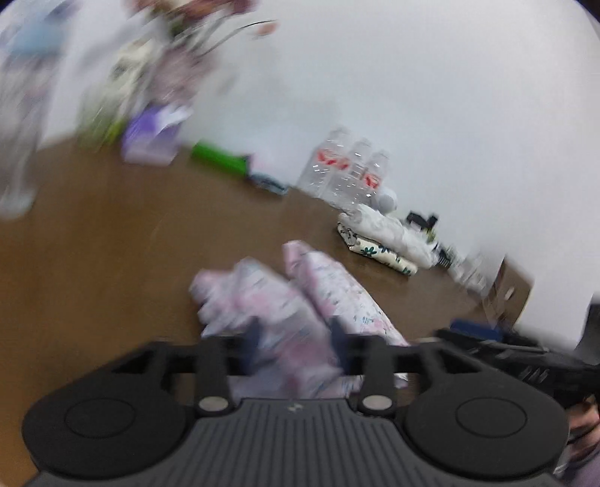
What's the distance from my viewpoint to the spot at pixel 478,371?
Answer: approx. 6.8 centimeters
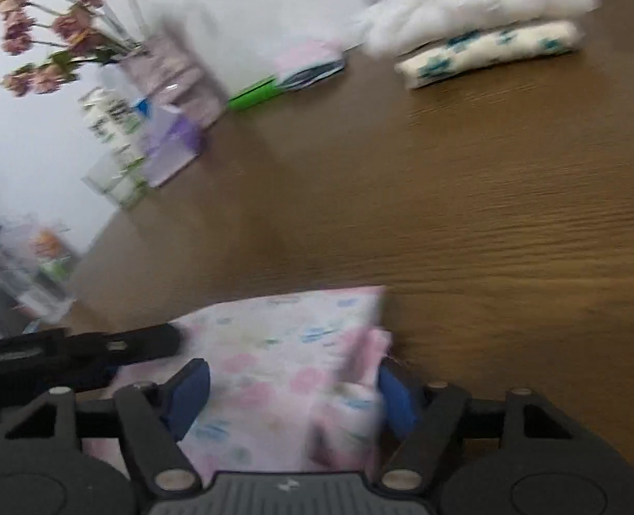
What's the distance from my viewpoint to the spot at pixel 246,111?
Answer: approx. 66.8 centimeters
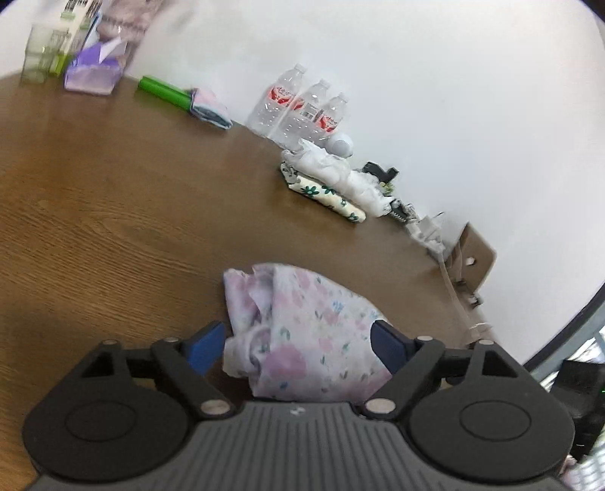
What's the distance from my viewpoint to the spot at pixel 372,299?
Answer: approx. 38.9 centimeters
